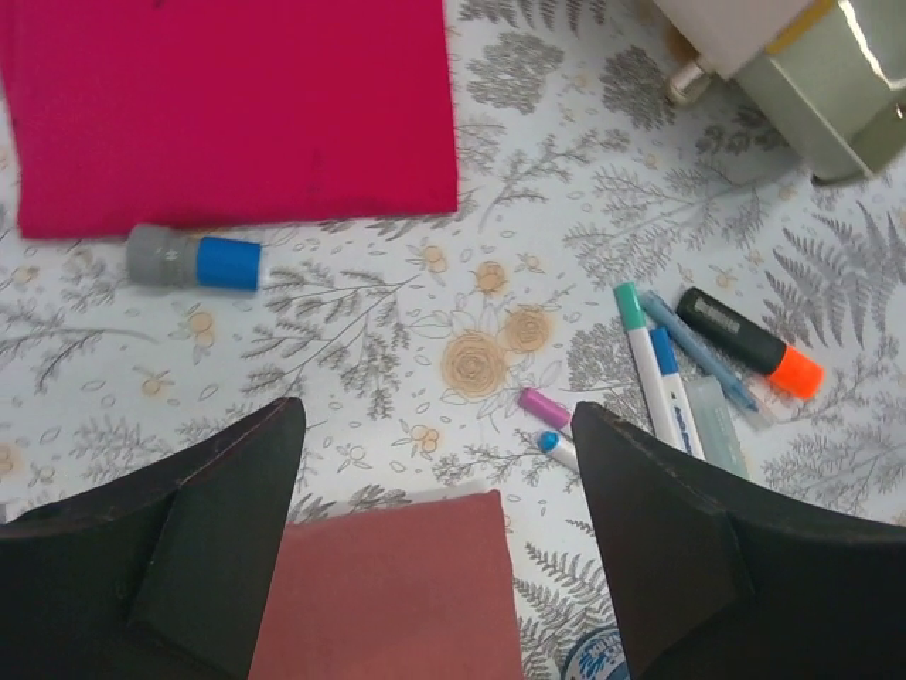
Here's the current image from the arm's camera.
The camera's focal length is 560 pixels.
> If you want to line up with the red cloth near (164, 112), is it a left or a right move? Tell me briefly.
Looks like left.
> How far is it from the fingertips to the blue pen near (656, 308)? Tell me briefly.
roughly 0.250 m
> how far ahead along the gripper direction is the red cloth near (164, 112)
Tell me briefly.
0.209 m forward.
